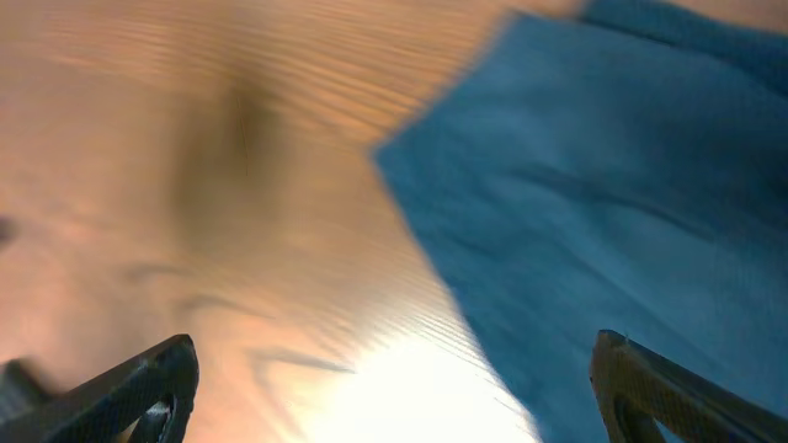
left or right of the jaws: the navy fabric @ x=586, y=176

right

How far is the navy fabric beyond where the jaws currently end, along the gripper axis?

roughly 0.193 m

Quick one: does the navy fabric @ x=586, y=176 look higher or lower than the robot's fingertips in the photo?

higher

